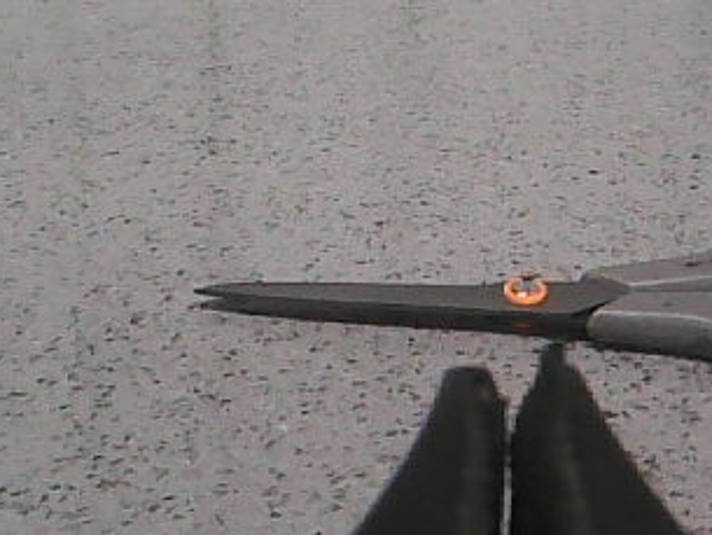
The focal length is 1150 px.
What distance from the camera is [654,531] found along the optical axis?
0.275 ft

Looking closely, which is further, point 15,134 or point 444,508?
point 15,134

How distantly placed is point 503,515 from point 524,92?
12.90 inches

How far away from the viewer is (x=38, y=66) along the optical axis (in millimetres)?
441

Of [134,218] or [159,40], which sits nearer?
[134,218]

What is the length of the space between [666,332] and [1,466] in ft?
0.48

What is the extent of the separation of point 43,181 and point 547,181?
0.15 m

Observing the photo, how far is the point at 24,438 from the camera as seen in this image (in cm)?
25.9

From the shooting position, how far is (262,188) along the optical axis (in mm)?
353

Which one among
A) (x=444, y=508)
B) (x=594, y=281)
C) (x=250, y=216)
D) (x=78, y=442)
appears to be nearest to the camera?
(x=444, y=508)

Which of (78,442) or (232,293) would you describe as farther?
(232,293)

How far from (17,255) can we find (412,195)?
0.11 m

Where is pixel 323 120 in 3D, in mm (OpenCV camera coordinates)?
(-11, -50, 394)

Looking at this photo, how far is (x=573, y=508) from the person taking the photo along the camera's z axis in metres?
0.09

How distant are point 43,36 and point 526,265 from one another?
0.824 ft

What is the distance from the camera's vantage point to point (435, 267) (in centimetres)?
31.0

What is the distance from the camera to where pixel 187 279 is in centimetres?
30.9

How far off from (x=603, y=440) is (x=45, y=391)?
196 mm

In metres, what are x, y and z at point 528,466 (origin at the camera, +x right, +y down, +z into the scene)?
(0.014, 0.016, 0.097)

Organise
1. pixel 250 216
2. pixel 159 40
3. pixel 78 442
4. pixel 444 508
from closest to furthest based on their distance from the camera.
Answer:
pixel 444 508 → pixel 78 442 → pixel 250 216 → pixel 159 40

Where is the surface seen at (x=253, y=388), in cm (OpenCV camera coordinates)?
(-2.2, 2.7, 26.9)

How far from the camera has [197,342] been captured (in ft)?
0.93

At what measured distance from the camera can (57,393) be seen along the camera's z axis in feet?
0.89
